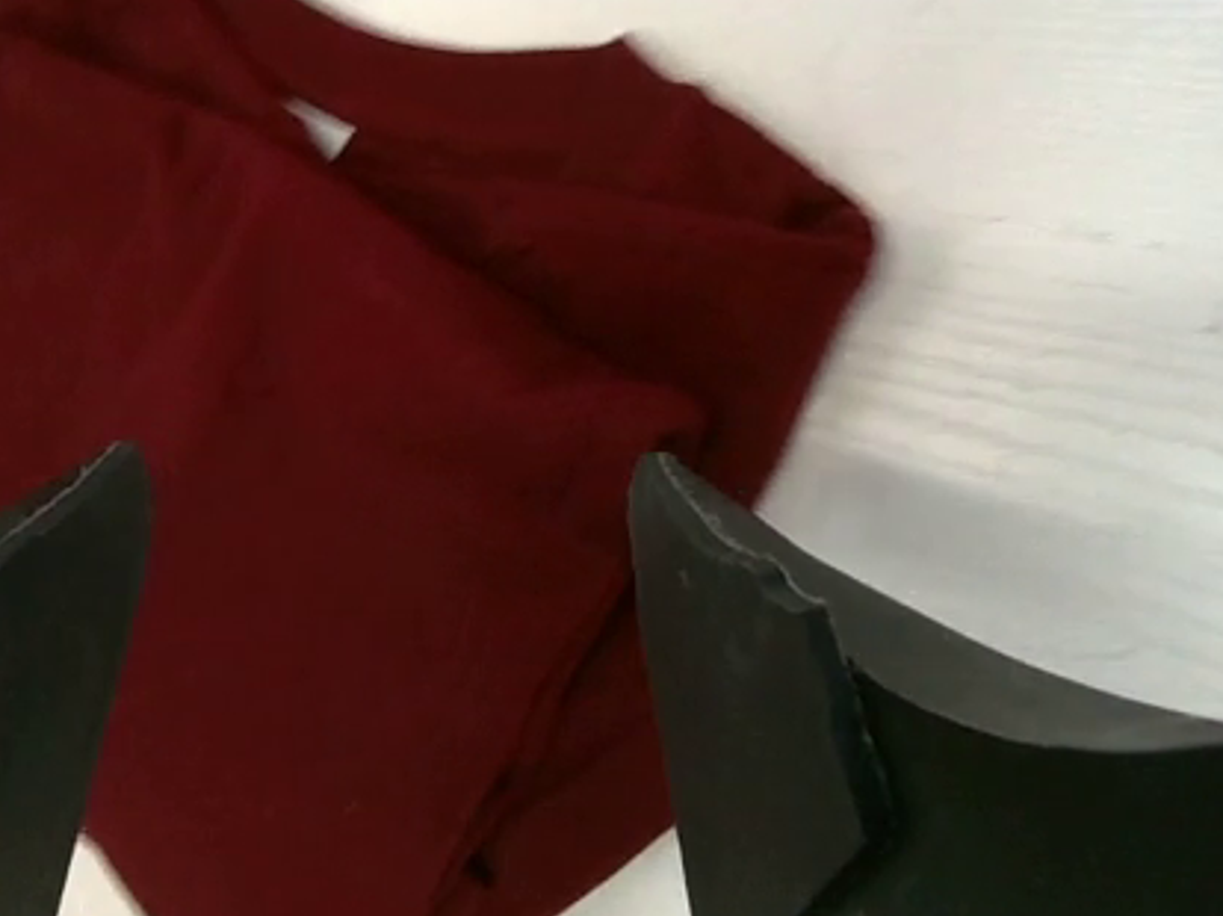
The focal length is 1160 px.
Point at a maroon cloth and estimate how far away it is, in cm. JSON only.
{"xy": [391, 364], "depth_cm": 25.3}
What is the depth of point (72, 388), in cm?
31.0
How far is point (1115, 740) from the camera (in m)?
0.06
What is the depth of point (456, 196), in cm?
26.2
